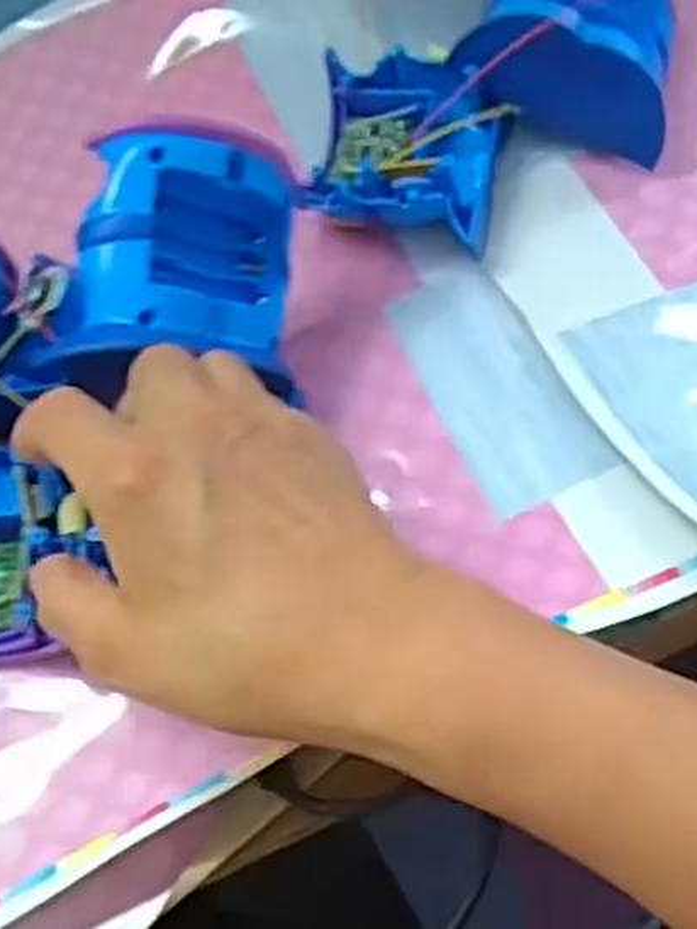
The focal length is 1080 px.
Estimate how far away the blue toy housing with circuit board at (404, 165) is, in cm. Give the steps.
Edges: (302, 187), (488, 223)
Physical size ~ 7.8 cm
Size in pixels = sqrt((488 - 302)**2 + (223 - 187)**2) = 189 px
Depth = focal length * physical size / size in pixels = 1080 * 7.8 / 189 = 44.6 cm
